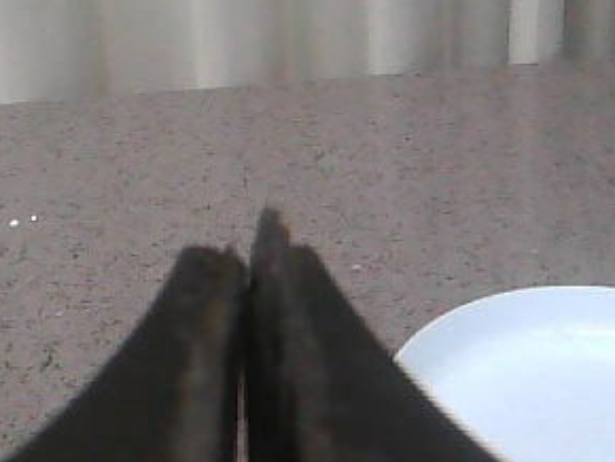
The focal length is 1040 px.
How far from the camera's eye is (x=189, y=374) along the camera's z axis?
9.0 cm

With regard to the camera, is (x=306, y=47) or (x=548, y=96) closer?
(x=548, y=96)

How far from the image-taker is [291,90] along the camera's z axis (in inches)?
30.03

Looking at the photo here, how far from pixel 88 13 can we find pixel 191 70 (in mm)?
89

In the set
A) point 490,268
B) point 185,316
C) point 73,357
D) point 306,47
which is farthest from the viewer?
point 306,47

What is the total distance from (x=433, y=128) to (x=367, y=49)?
0.12 m

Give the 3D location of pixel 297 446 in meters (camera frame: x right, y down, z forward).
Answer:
(-0.001, 0.017, 0.085)

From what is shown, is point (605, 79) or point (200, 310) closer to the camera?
point (200, 310)

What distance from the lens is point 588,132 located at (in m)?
0.68

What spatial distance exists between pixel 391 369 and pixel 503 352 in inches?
15.79

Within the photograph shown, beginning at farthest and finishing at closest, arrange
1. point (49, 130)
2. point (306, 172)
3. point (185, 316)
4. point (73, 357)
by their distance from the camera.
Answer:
point (49, 130) > point (306, 172) > point (73, 357) > point (185, 316)

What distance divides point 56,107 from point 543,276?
39.0 centimetres

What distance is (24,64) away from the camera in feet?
2.47

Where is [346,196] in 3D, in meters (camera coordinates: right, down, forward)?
(0.023, -0.021, 0.621)

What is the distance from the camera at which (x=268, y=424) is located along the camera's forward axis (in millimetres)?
102

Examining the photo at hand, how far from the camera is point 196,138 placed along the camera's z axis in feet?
2.30

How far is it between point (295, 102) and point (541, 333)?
1.014 ft

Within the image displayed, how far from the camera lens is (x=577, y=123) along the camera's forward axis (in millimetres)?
689

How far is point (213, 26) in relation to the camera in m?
0.75

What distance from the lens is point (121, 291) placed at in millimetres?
547

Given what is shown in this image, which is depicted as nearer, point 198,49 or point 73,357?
point 73,357

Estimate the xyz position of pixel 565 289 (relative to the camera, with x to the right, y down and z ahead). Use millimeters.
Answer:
(118, 26, 497)

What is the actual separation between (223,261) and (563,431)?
359 millimetres
